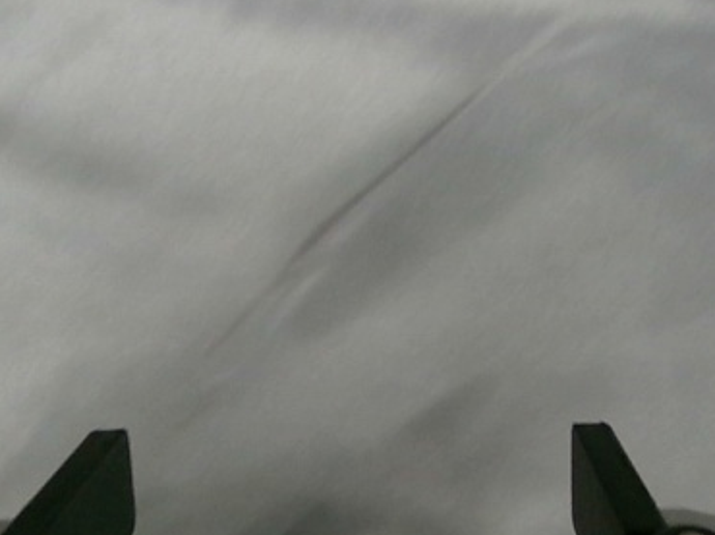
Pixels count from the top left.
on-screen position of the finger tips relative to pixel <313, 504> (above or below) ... above
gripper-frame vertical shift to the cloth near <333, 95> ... up 0.07 meters
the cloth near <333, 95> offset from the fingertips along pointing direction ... 0.03 meters
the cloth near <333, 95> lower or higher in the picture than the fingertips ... higher
